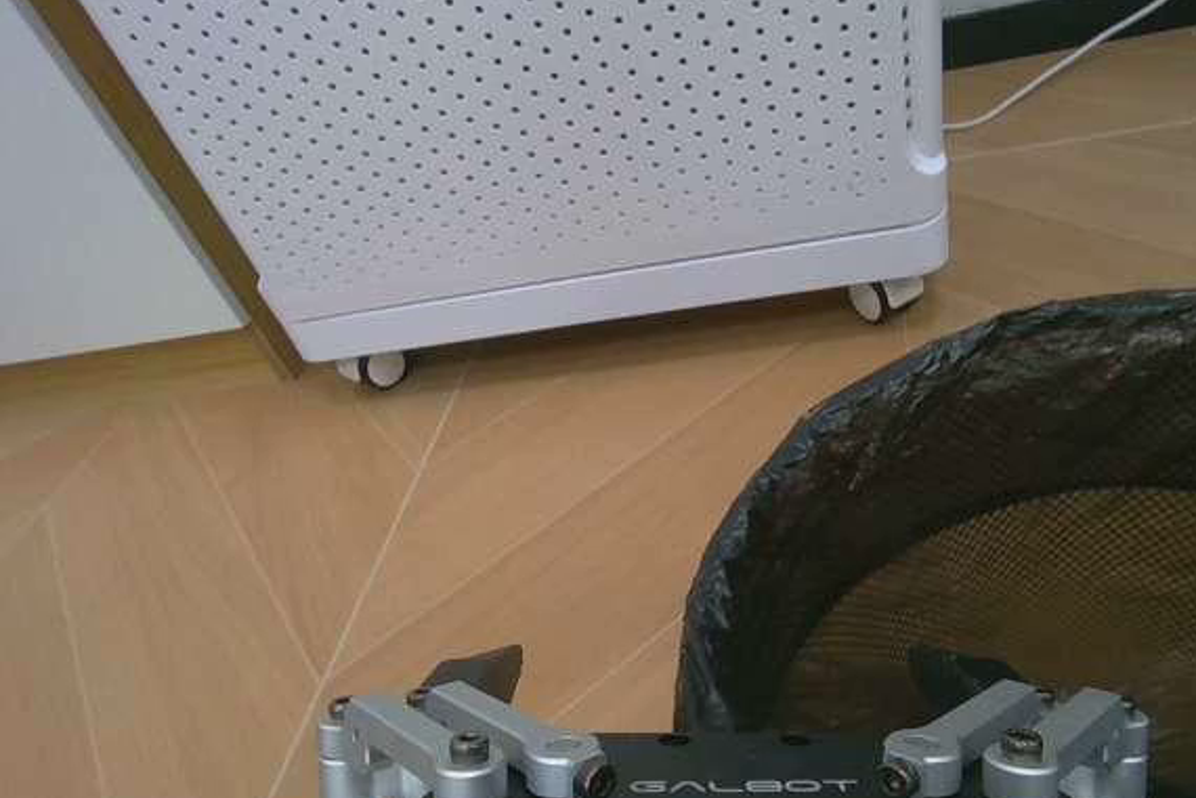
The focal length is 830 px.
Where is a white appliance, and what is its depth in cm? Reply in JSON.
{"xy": [473, 145], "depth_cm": 60.8}
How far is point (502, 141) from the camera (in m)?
0.60
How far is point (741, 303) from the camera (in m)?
0.75
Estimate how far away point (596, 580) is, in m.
0.56
